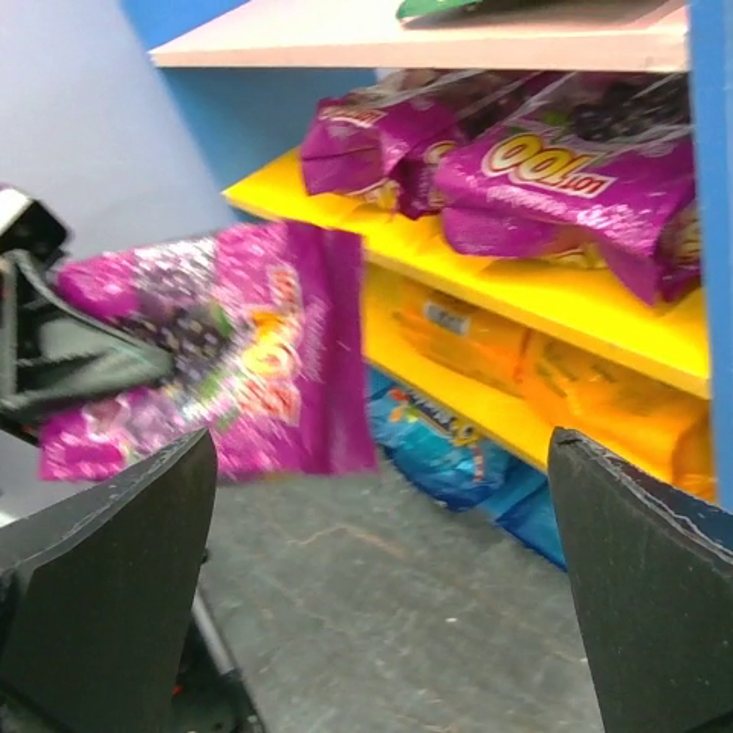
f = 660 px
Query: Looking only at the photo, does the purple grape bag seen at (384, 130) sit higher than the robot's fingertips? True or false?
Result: true
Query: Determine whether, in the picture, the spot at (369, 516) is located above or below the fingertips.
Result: below
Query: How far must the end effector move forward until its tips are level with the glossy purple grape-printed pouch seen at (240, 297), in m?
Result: ~0.149 metres
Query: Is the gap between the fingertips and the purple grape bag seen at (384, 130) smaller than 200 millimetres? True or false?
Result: false
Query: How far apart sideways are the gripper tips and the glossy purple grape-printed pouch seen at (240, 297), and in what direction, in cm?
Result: left: 7.0 centimetres
